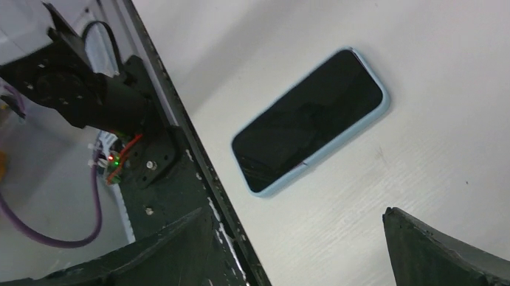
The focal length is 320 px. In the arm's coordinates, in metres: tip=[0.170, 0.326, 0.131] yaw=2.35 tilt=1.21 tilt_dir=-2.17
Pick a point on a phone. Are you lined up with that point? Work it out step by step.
Phone: pixel (333, 103)
Where the gripper would land if it went straight down: (367, 235)
Gap right in the image ≈ -0.019 m
Gap up in the image ≈ 0.112 m
Image right, in the arm's axes = (cos(yaw), sin(yaw)) = (cos(2.35), sin(2.35)) = (-0.703, 0.711)
Image up, in the arm's axes = (-sin(yaw), cos(yaw)) = (-0.711, -0.703)
Move = gap right × image right + gap up × image up = -0.019 × (-0.703, 0.711) + 0.112 × (-0.711, -0.703) = (-0.066, -0.092) m
Goal = tip + move = (0.170, 0.326) + (-0.066, -0.092) = (0.104, 0.234) m
Length of the move = √((-0.066)² + (-0.092)²) = 0.113 m
Lined up (within 0.02 m)? 0.113 ≥ 0.02, so no
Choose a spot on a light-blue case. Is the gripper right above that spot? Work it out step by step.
Light-blue case: pixel (366, 121)
Where the gripper would land if it went straight down: (367, 235)
Gap right in the image ≈ 0.008 m
Gap up in the image ≈ 0.091 m
Image right, in the arm's axes = (cos(yaw), sin(yaw)) = (cos(2.35), sin(2.35)) = (-0.703, 0.711)
Image up, in the arm's axes = (-sin(yaw), cos(yaw)) = (-0.711, -0.703)
Move = gap right × image right + gap up × image up = 0.008 × (-0.703, 0.711) + 0.091 × (-0.711, -0.703) = (-0.070, -0.058) m
Goal = tip + move = (0.170, 0.326) + (-0.070, -0.058) = (0.100, 0.268) m
Length of the move = √((-0.070)² + (-0.058)²) = 0.091 m
Lined up (within 0.02 m)? 0.091 ≥ 0.02, so no
